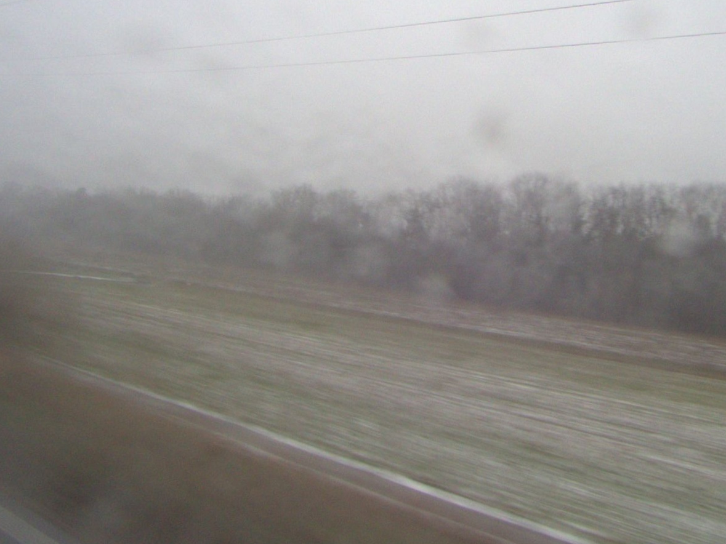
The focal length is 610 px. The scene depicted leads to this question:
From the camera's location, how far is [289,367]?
2855 cm

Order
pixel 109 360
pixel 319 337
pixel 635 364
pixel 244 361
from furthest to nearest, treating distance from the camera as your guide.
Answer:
pixel 635 364
pixel 319 337
pixel 244 361
pixel 109 360

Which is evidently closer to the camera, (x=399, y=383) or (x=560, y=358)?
(x=399, y=383)

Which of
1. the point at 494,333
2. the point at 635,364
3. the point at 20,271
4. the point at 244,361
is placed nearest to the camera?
the point at 20,271

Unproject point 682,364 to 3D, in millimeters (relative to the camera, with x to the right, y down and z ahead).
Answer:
(25675, 7125, 45722)

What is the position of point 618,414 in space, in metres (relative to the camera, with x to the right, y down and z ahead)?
(10.94, 5.90, 24.70)

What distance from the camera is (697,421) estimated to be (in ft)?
81.3

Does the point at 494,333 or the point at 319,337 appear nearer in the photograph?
the point at 319,337

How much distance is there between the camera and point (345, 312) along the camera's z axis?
61758 mm

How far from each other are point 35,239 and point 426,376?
19657 millimetres

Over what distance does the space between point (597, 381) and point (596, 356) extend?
1370 centimetres

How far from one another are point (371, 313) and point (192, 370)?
1548 inches

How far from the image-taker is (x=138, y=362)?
26302 millimetres

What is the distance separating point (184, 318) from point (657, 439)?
107 feet

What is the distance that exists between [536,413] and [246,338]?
63.2ft

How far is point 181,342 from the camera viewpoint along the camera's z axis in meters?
32.1

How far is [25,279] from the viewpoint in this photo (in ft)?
44.5

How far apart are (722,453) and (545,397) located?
8.13 m

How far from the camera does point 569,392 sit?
29.0 m

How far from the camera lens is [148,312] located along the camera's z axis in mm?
43894

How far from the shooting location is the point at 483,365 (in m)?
35.4

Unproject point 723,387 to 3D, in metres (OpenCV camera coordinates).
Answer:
(23.38, 7.22, 36.41)

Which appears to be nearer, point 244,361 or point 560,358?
point 244,361
